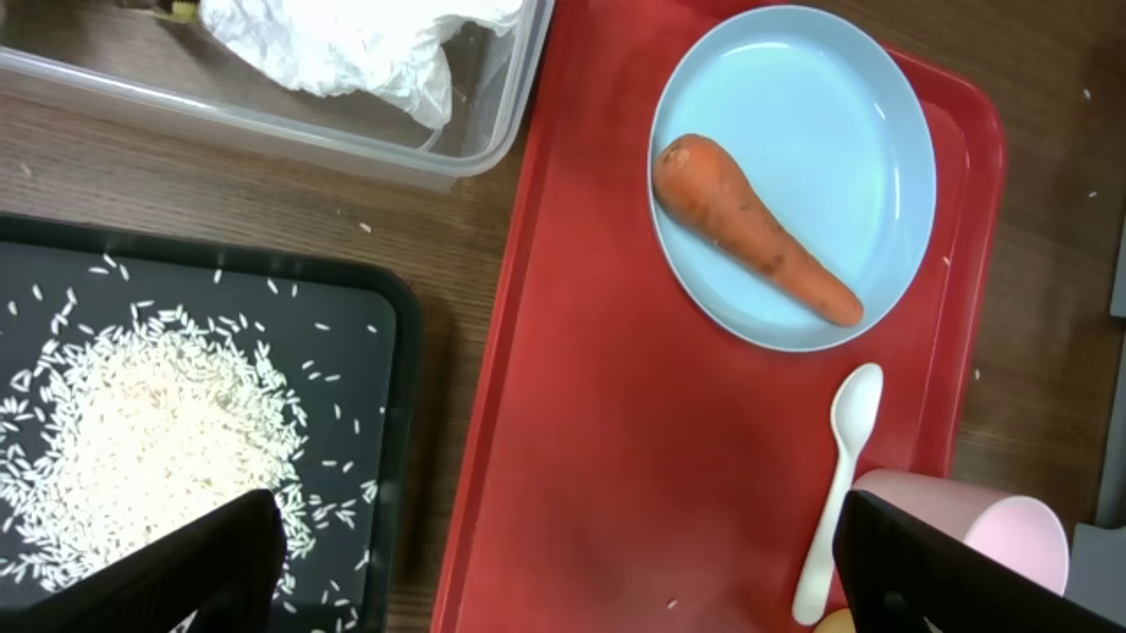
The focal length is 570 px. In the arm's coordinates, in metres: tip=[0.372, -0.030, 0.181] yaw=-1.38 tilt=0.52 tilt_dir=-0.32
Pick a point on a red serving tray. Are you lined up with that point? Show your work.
Red serving tray: at (581, 438)
Where the gripper would land: (455, 383)
Gap right in the image ≈ 0.065 m
Gap up in the image ≈ -0.030 m
Image right, in the arm's axes = (cos(yaw), sin(yaw)) = (cos(-1.38), sin(-1.38)) = (0.190, -0.982)
Image up, in the arm's axes = (-sin(yaw), cos(yaw)) = (0.982, 0.190)
Move = gap right * image right + gap up * image up = 0.065 * (0.190, -0.982) + (-0.030) * (0.982, 0.190) = (-0.017, -0.070) m
Goal = tip + move = (0.372, -0.030) + (-0.017, -0.070) = (0.355, -0.100) m
Length of the move = sqrt((-0.017)^2 + (-0.070)^2) = 0.072 m
Lined up (within 0.02 m)? 0.072 >= 0.02, so no
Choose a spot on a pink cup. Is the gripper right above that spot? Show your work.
Pink cup: at (986, 526)
Where the gripper would land: (455, 383)
Gap right in the image ≈ 0.239 m
Gap up in the image ≈ -0.064 m
Image right, in the arm's axes = (cos(yaw), sin(yaw)) = (cos(-1.38), sin(-1.38)) = (0.190, -0.982)
Image up, in the arm's axes = (-sin(yaw), cos(yaw)) = (0.982, 0.190)
Move = gap right * image right + gap up * image up = 0.239 * (0.190, -0.982) + (-0.064) * (0.982, 0.190) = (-0.017, -0.247) m
Goal = tip + move = (0.372, -0.030) + (-0.017, -0.247) = (0.355, -0.277) m
Length of the move = sqrt((-0.017)^2 + (-0.247)^2) = 0.248 m
Lined up (within 0.02 m)? 0.248 >= 0.02, so no
